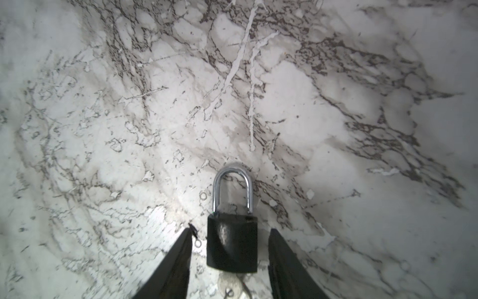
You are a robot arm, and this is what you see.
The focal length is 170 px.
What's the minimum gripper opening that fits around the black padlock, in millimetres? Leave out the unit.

30

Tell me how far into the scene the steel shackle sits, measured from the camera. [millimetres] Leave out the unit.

113

